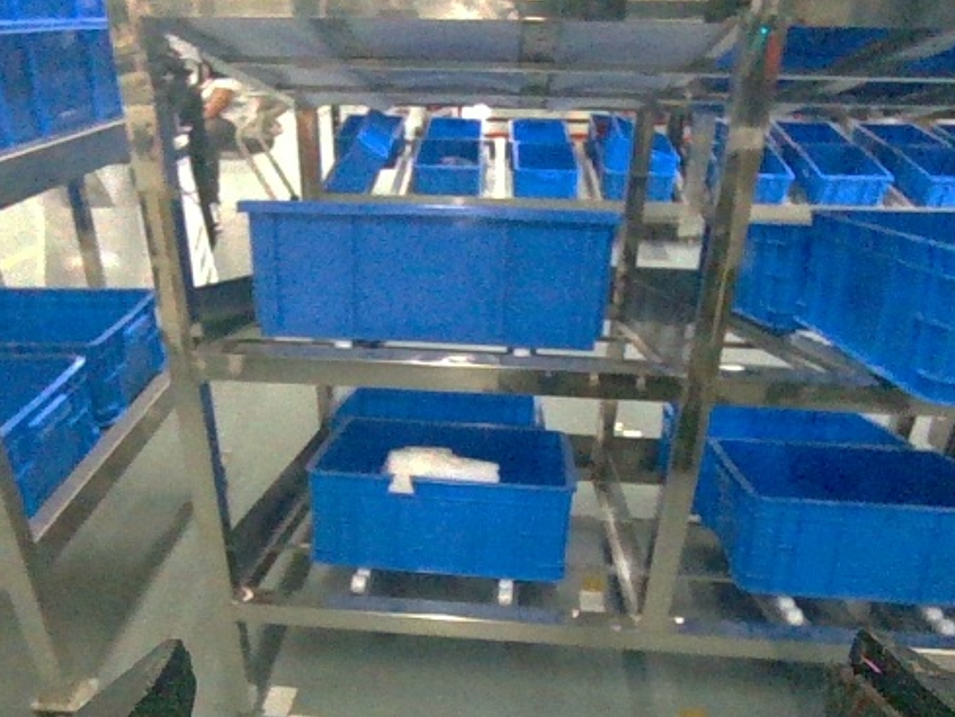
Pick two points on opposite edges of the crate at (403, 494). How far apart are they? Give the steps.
True size ~ 40.7 cm
Edges: (311, 487), (569, 507)
Size in pixels = sqrt((569 - 311)**2 + (507 - 487)**2) = 259 px
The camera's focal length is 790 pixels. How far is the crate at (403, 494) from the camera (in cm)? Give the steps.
Depth = focal length * true size / size in pixels = 790 * 40.7 / 259 = 124.1 cm
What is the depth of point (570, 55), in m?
0.99
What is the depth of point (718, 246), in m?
0.88
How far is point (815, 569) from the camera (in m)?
1.24
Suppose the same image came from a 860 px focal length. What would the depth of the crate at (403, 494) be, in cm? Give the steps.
Depth = focal length * true size / size in pixels = 860 * 40.7 / 259 = 135.1 cm
